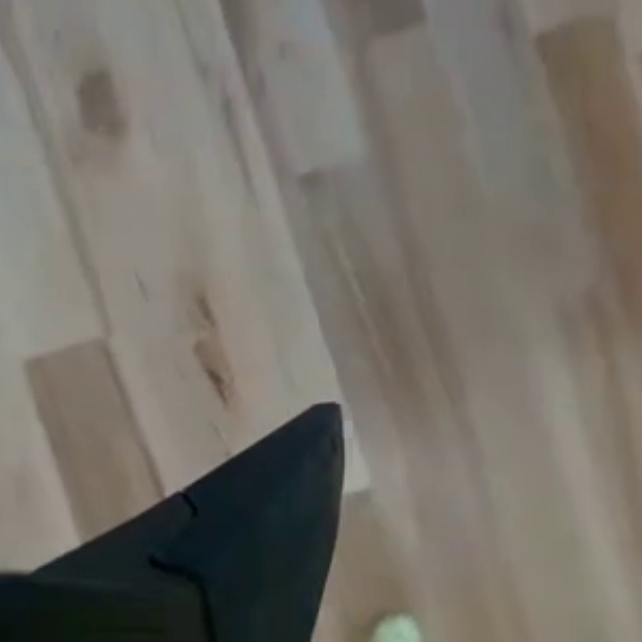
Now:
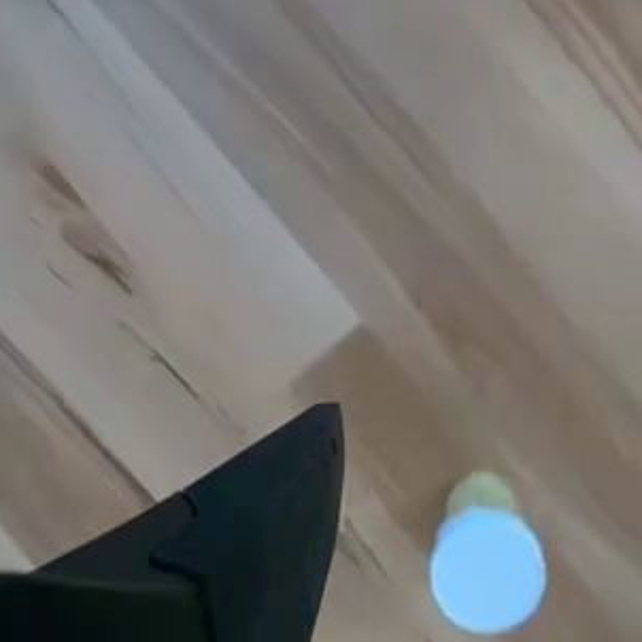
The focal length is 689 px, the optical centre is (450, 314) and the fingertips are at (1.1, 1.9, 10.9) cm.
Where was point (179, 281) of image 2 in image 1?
[262, 411]
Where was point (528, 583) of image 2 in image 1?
out of view
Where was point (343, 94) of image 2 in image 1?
[417, 326]
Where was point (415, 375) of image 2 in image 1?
[391, 533]
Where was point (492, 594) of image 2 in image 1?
out of view
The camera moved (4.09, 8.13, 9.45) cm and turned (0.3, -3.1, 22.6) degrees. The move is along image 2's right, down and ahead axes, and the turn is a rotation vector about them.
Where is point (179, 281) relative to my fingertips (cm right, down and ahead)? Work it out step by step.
Match in image 1: (262, 411)
Lens distortion: small
Corrected for the turn = (262, 411) rotated by (-0.3, 3.1, -22.6) degrees = (352, 470)
Parallax in y = 470 - 281 = 189 px
Pixels from centre = 470 - 314 = 156 px
Depth = (focal length * move down - pixels from centre * move ahead) / parallax = (689 * 8.13 - 156 * 9.45) / 189 = (5601.57 - 1474.2) / 189 = 4127.37 / 189 = 21.8 cm
Right of the camera = (x - centre x) * depth / focal length = (179 - 450) * 21.8 / 689 = -8.6 cm
Down from the camera = (y - centre y) * depth / focal length = (281 - 314) * 21.8 / 689 = -1.0 cm
Offset = (right, down, depth) - fingertips = (-8.6, -1.0, 21.8) - (1.1, 1.9, 10.9) = (-9.7, -2.9, 10.9) cm
Between the fingers? no
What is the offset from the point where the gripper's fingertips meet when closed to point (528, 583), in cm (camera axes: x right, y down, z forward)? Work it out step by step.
Match in image 1: out of view, so can't triangulate
Depth by eye: about 15.5 cm
Right of the camera = (x - centre x) * depth / focal length = (528 - 450) * 15.5 / 689 = 1.8 cm
Down from the camera = (y - centre y) * depth / focal length = (583 - 314) * 15.5 / 689 = 6.1 cm
Offset = (right, down, depth) - fingertips = (1.8, 6.1, 15.5) - (1.1, 1.9, 10.9) = (0.7, 4.2, 4.6) cm
Between the fingers? no
